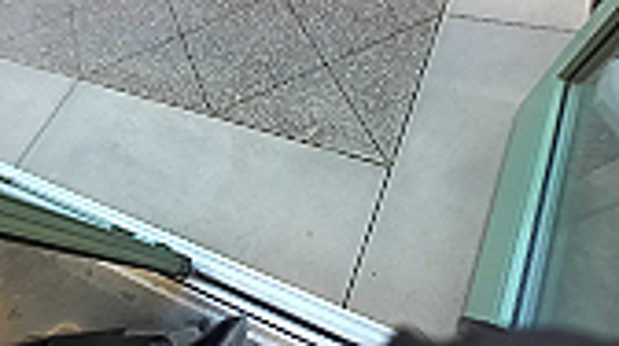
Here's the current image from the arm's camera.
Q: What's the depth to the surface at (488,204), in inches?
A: ~43.5 inches
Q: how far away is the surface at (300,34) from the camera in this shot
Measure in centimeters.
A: ~140.6 centimeters
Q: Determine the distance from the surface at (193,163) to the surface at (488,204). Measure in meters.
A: ~1.089 meters
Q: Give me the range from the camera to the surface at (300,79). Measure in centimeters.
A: ~136.2 centimeters
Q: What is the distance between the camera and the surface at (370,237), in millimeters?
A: ~1115 millimeters
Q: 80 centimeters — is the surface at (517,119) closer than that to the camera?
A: no
